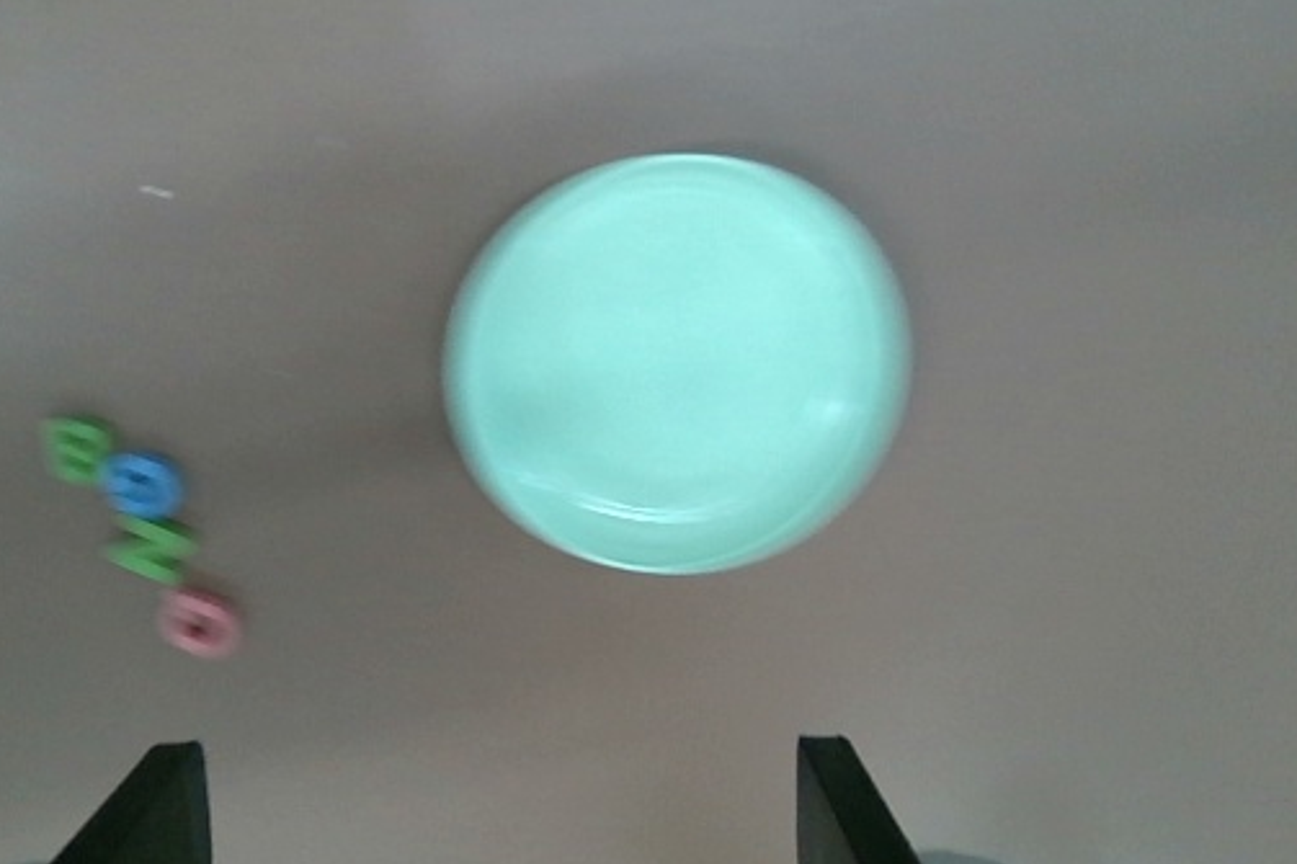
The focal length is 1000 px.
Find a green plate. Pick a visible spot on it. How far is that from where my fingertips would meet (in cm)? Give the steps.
Where the fingertips would meet: pixel (502, 756), depth ~ 16.4 cm
Green plate: pixel (679, 362), depth ~ 46.9 cm
Forward = object depth - fingertip depth = 46.9 - 16.4 = 30.5 cm
Right of the fingertips ~ 6.3 cm
Down from the fingertips ~ -7.4 cm
Distance = sqrt(forward**2 + right**2 + down**2) = sqrt(30.5**2 + 6.3**2 + (-7.4)**2) = 32.0 cm
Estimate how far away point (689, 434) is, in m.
0.48
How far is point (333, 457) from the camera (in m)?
0.48
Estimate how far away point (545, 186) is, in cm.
44.4
